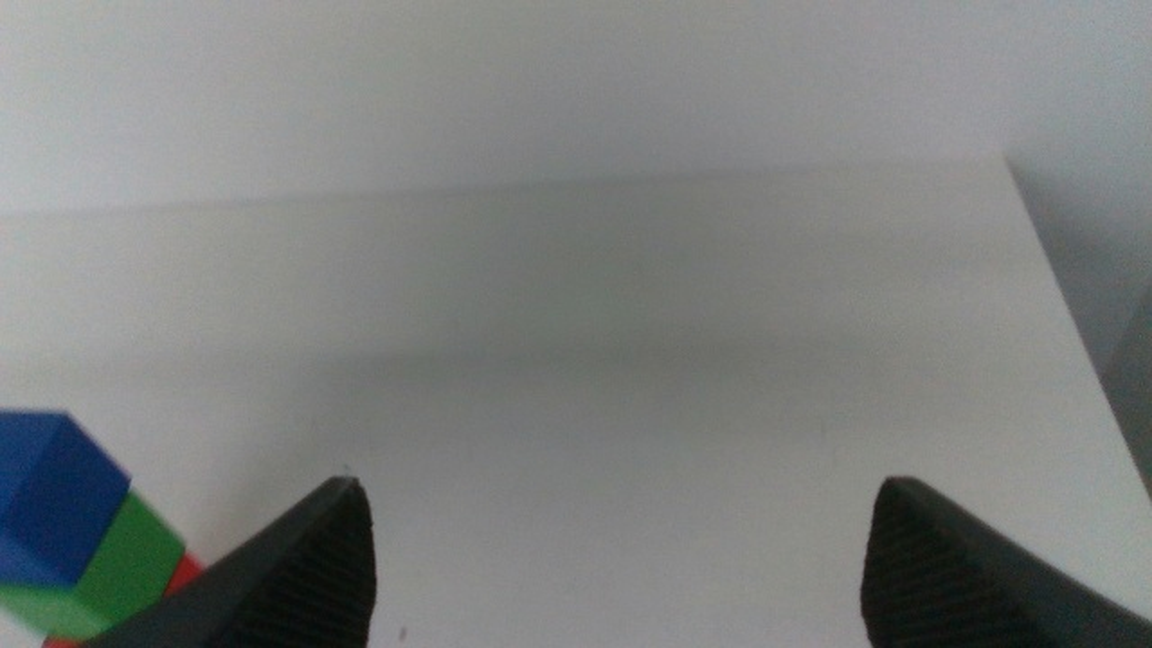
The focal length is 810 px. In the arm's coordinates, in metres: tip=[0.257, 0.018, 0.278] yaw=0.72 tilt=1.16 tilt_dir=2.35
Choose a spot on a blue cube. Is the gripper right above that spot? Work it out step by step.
Blue cube: at (62, 479)
Where the gripper would land: below the image
Error right in the image ≈ -0.232 m
Error up in the image ≈ 0.128 m
Image right, in the arm's axes = (cos(yaw), sin(yaw)) = (cos(0.72), sin(0.72)) = (0.752, 0.659)
Image up, in the arm's axes = (-sin(yaw), cos(yaw)) = (-0.659, 0.752)
Move = error right * image right + error up * image up = -0.232 * (0.752, 0.659) + 0.128 * (-0.659, 0.752) = (-0.259, -0.057) m
Goal = tip + move = (0.257, 0.018) + (-0.259, -0.057) = (-0.002, -0.039) m
Length of the move = sqrt((-0.259)^2 + (-0.057)^2) = 0.265 m
Lined up (within 0.02 m)? 0.265 >= 0.02, so no
